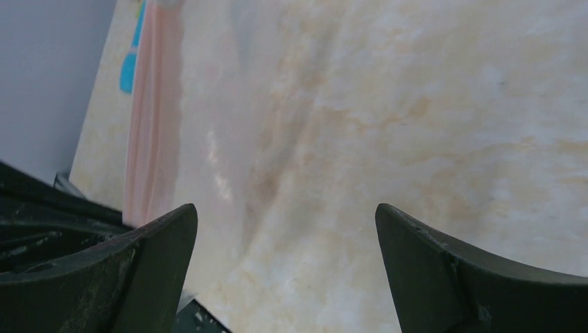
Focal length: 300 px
Q1. Check whether the distance from the camera to point column 317, row 205 exceeds 530 mm.
(a) Yes (b) No
A1. b

Q2. What's the z-distance of point column 15, row 241 from the camera?
(a) 145 mm (b) 102 mm
A2. a

Q3. What's farther from the viewpoint: point column 46, row 100 or point column 367, row 146?
(a) point column 367, row 146 (b) point column 46, row 100
A3. b

Q4. Okay, point column 395, row 291 versus point column 406, row 25: which one's closer to the camera?
(a) point column 395, row 291 (b) point column 406, row 25
A4. a

Q5. Where along the depth axis is point column 512, row 177, counting from the camera?
(a) 204 mm (b) 336 mm
A5. a

Q6. how far is point column 46, row 100 from point column 367, row 146 in real life
(a) 1628 mm (b) 469 mm (c) 1075 mm (d) 710 mm
A6. d

